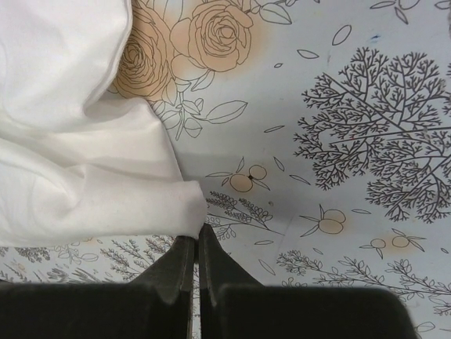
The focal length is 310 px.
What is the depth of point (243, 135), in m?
0.139
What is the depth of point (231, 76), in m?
0.127
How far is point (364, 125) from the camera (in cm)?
11.8
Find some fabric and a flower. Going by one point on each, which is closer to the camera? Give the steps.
Fabric: pixel (56, 165), depth ≈ 17.7 cm
Flower: pixel (146, 76), depth ≈ 14.1 cm
Depths: 14.1 < 17.7
Answer: flower
